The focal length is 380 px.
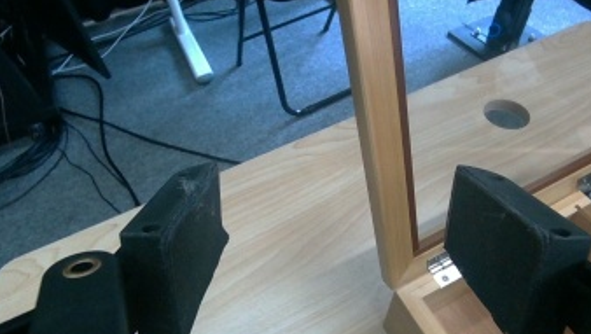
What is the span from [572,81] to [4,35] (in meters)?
1.575

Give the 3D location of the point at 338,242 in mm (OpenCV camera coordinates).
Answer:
(39, 68, 342)

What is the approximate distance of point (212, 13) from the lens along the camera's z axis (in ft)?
5.791

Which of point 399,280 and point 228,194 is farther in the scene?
point 228,194

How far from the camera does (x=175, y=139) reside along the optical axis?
50.36 inches

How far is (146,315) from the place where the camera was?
0.239ft

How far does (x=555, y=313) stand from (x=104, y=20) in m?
2.033

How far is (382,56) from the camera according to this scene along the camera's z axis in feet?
0.559

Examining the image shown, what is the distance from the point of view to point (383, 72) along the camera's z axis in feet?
0.570

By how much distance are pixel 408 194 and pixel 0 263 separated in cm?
121.8

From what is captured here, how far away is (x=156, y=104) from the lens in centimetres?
139.9

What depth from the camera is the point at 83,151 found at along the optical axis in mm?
1275

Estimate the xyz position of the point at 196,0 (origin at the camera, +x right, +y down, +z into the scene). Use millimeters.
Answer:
(-466, -783, 1816)

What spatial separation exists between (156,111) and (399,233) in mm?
1305

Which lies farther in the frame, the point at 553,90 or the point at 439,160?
the point at 553,90

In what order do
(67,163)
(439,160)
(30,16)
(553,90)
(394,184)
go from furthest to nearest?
(30,16) → (67,163) → (553,90) → (439,160) → (394,184)

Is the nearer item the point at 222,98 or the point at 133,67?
the point at 222,98

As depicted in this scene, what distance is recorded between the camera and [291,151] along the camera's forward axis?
417mm

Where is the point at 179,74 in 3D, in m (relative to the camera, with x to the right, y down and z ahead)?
(-0.453, -0.360, 1.496)

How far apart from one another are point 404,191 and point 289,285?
0.509 feet

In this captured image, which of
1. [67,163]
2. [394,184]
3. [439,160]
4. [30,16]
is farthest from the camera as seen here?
[30,16]

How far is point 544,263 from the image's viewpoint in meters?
0.067

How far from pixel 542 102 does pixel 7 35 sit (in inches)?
62.40
